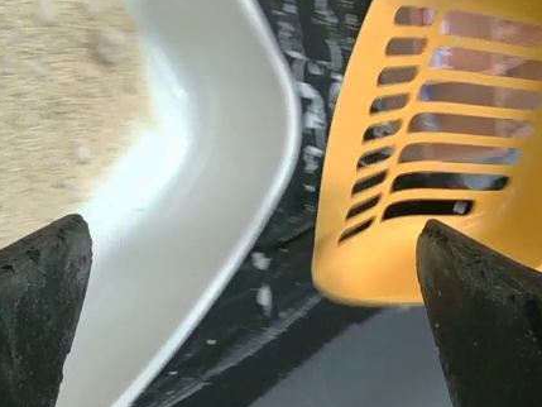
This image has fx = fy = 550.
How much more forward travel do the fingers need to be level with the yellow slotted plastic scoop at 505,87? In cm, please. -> 5.0 cm
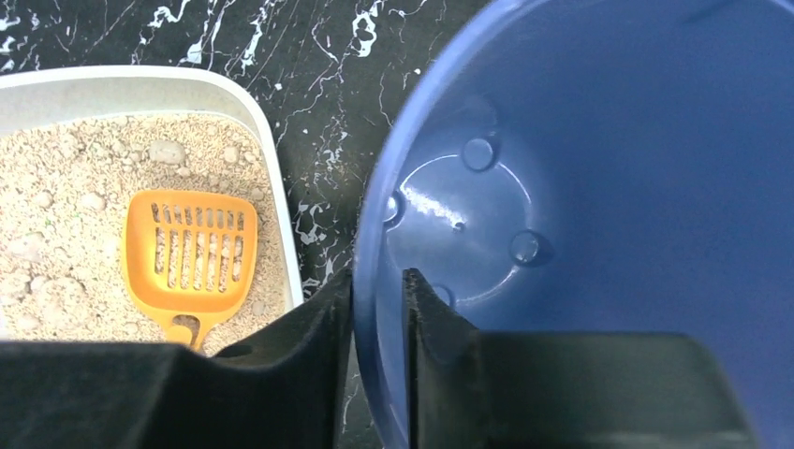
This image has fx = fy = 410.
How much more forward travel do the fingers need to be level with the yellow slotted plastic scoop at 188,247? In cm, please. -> 14.2 cm
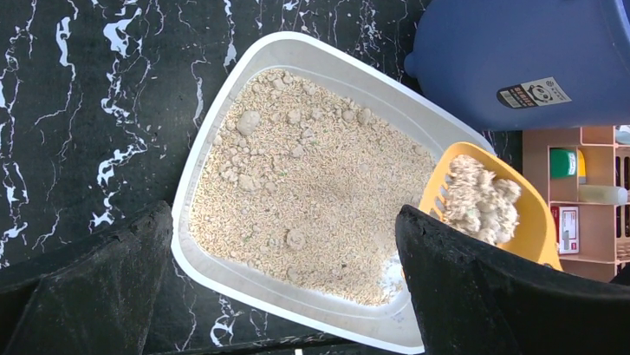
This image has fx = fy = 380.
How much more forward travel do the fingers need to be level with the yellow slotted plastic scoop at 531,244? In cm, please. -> 4.2 cm
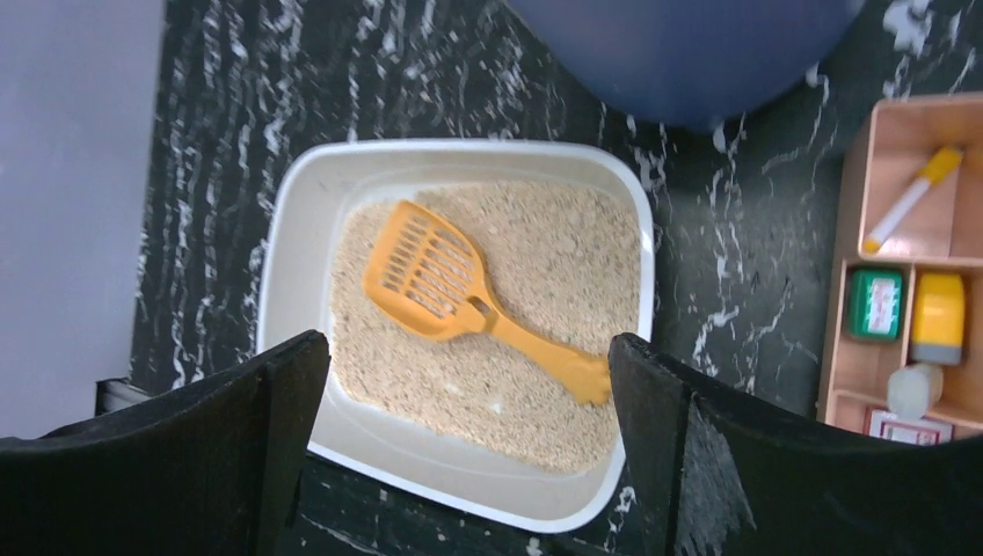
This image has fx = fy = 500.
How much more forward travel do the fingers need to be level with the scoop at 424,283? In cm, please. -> 21.9 cm
